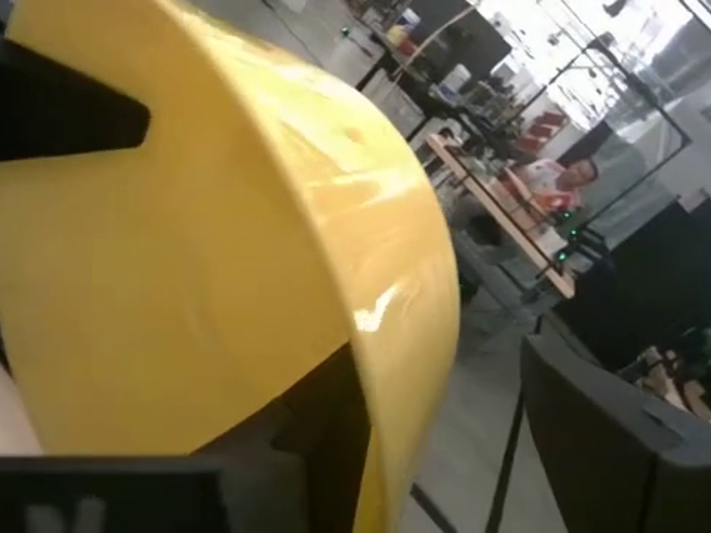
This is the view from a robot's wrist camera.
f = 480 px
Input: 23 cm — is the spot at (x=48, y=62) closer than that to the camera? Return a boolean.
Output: True
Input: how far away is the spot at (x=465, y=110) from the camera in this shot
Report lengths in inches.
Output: Roughly 108.9 in
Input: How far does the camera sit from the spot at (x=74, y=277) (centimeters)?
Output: Roughly 14.1 cm
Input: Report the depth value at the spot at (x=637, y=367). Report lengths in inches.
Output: Roughly 104.4 in
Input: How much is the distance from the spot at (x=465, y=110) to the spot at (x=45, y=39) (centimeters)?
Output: Roughly 288.7 cm
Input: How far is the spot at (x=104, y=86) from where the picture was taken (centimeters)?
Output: Roughly 11.7 cm
